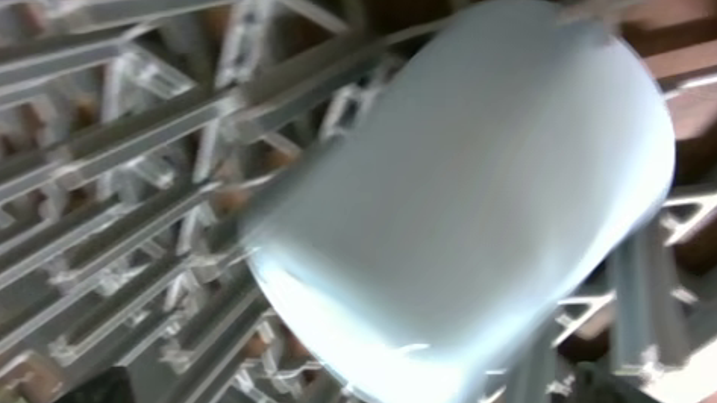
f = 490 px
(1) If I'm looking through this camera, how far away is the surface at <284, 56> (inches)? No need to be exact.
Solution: about 8in
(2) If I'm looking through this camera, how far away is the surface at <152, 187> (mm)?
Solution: about 256mm
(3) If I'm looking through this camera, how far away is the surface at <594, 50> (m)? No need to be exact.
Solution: about 0.12m
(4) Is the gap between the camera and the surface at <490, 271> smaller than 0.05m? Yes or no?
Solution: no
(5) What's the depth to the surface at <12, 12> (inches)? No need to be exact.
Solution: about 10in
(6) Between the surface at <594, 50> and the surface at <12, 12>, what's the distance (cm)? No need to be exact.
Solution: about 26cm
